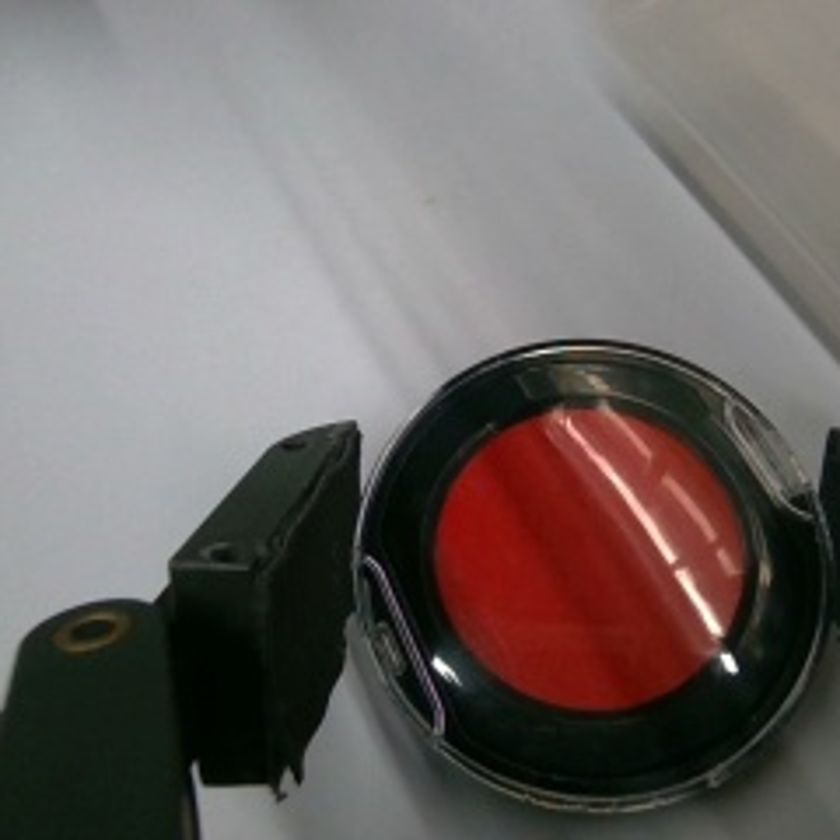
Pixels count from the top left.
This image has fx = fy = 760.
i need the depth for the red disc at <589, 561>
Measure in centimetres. 8.6 centimetres
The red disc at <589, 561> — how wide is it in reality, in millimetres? 35 millimetres
